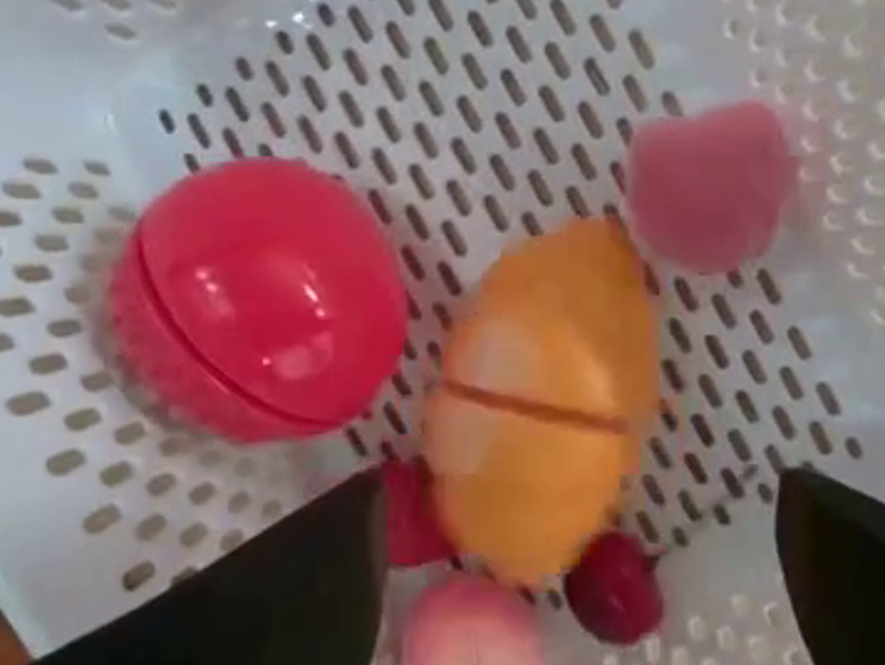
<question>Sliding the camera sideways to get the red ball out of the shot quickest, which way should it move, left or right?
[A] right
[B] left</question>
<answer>A</answer>
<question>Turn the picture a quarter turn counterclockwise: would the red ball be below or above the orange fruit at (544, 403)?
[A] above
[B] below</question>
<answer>B</answer>
